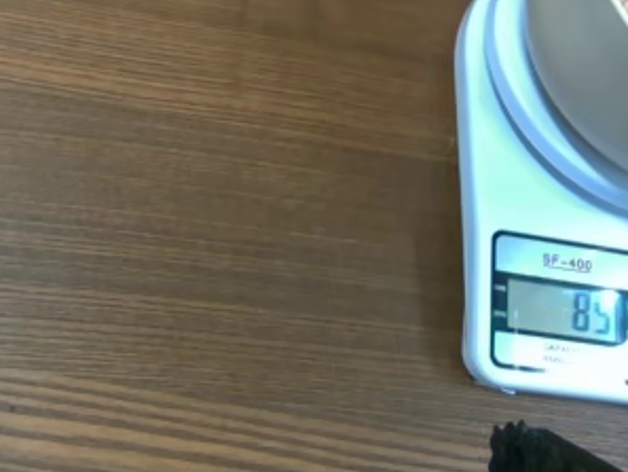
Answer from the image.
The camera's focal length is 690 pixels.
> I want to know how far the point at x=544, y=341 is from the camera. (in mm) Answer in a sentence.
In this image, the depth of the point at x=544, y=341 is roughly 294mm.
> Could you estimate how far the point at x=495, y=189 is from the camera? (in mm) Answer in a sentence.
The point at x=495, y=189 lies at roughly 304mm from the camera.
> Is the point at x=440, y=350 less than 130mm out from the lens?
No.
